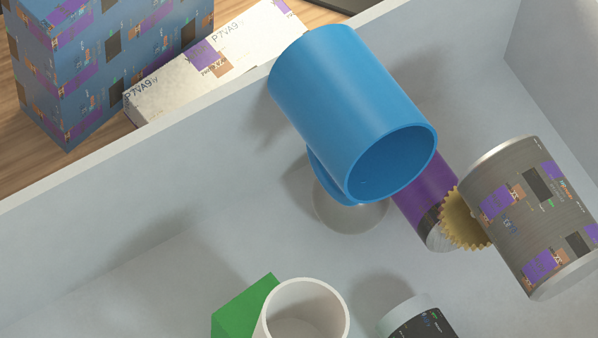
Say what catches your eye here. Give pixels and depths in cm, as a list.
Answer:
- mug [350,115]: 142.7 cm

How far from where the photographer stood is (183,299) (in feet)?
5.368

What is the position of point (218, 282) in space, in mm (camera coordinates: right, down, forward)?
(-68, 95, 1644)

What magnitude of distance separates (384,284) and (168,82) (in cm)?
25.3

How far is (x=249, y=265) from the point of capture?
165.2cm

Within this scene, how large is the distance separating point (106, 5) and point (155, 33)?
118 millimetres

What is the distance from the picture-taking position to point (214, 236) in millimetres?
1661

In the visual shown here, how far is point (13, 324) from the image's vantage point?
1.620 metres

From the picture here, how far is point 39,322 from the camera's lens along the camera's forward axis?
1621 millimetres

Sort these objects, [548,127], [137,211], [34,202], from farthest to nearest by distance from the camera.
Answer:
[548,127], [137,211], [34,202]

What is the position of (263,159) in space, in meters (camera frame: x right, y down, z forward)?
(-0.029, -0.008, 1.625)

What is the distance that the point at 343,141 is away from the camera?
142.5 cm

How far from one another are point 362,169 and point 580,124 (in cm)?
26.1

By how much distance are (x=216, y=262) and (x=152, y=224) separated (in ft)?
0.243

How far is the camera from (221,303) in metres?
1.636

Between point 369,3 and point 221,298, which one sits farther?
point 369,3

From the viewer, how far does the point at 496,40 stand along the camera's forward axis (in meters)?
1.697

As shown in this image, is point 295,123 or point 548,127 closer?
point 295,123
